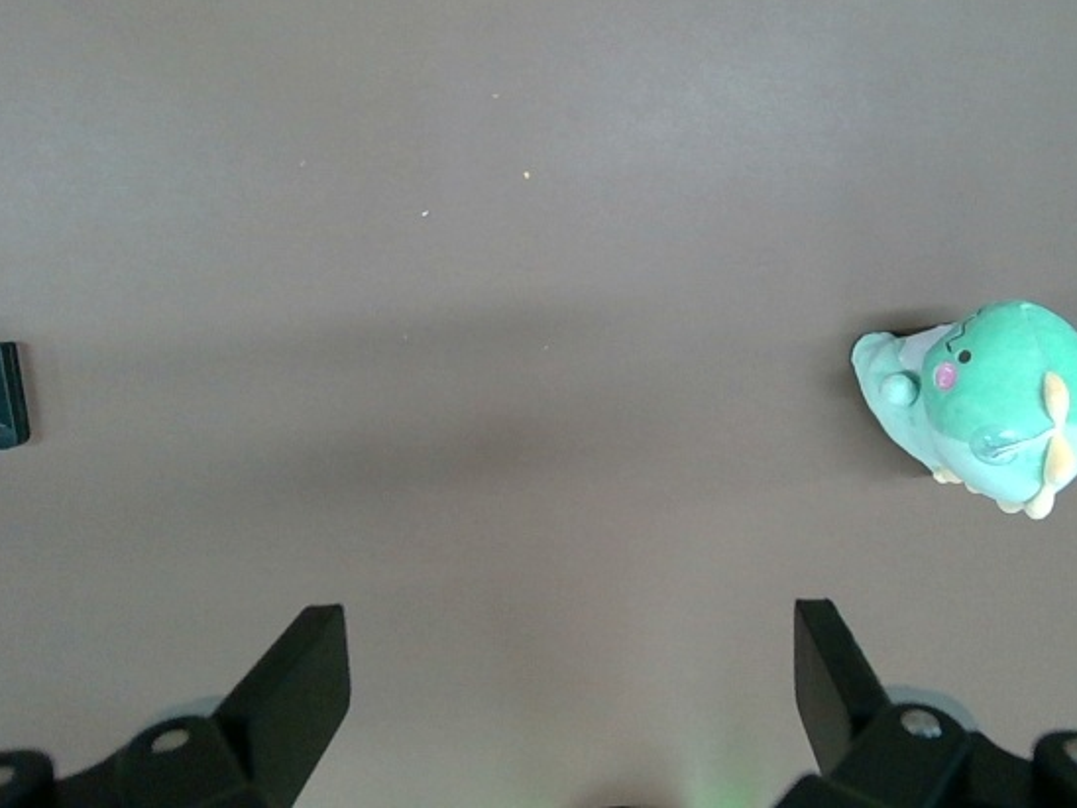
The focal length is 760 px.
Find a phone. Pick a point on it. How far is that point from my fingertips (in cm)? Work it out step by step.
Where the fingertips would meet: at (572, 616), depth ≈ 16.4 cm
Phone: at (4, 396), depth ≈ 58.3 cm
Ahead = object depth - fingertip depth = 58.3 - 16.4 = 41.9 cm
Right of the fingertips ≈ -46.7 cm
Down from the fingertips ≈ -1.6 cm
Distance = √(ahead² + right² + down²) = √(41.9² + (-46.7)² + (-1.6)²) = 62.8 cm
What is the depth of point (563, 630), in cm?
65.6
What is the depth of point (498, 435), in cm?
62.1
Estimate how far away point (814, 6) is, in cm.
56.1
